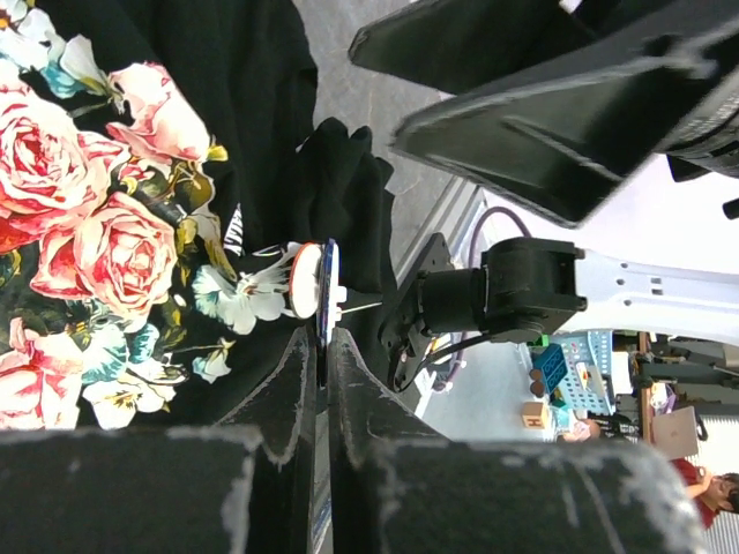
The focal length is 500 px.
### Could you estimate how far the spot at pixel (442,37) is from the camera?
209 millimeters.

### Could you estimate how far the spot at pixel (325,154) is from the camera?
334 millimeters.

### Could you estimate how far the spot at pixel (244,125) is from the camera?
319 millimeters.

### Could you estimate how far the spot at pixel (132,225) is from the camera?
245 millimeters.

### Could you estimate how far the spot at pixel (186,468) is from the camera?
31 millimeters.

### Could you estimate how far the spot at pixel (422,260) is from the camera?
537 millimeters.

